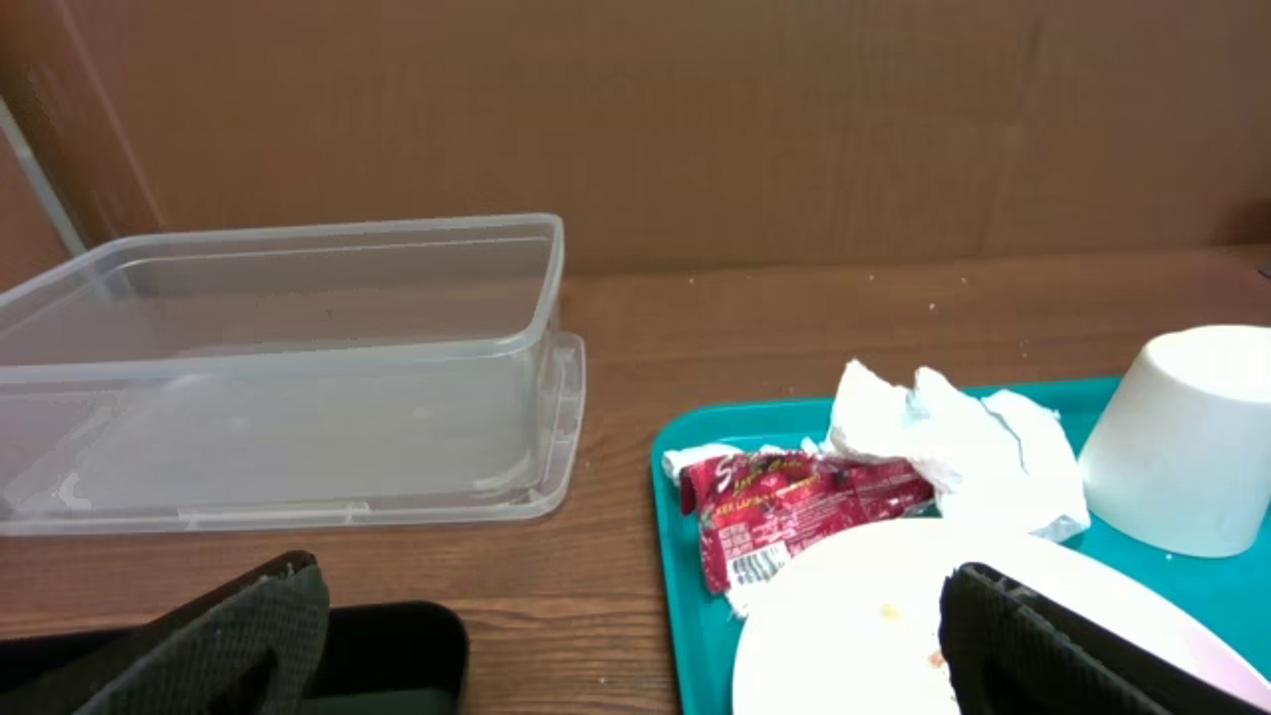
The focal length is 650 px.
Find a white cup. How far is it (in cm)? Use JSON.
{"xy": [1176, 455], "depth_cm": 28.1}
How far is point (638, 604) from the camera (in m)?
0.291
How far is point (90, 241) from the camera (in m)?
0.613
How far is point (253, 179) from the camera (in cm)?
58.2
